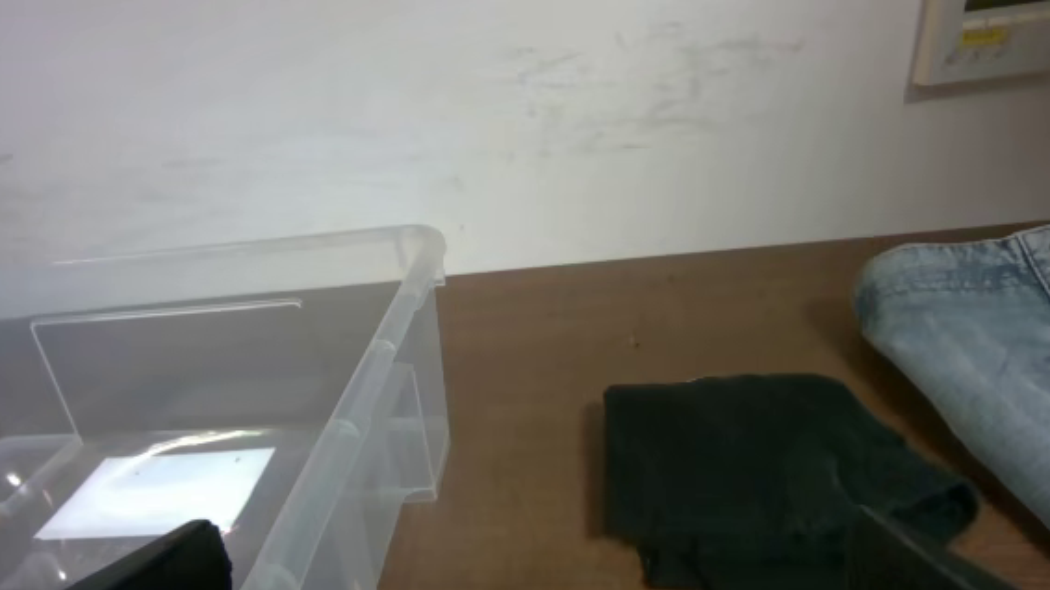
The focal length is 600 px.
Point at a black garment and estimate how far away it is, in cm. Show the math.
Position in the image: (750, 483)
Opposite edges: (601, 510), (977, 493)
Apparent size = √((977 - 601)² + (510 - 493)²) = 376 px
Actual size ≈ 17.7 cm
Distance = focal length × actual size / apparent size = 600 × 17.7 / 376 = 28.2 cm
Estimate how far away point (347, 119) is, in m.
0.568
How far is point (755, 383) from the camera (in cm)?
36.1
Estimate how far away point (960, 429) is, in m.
0.320
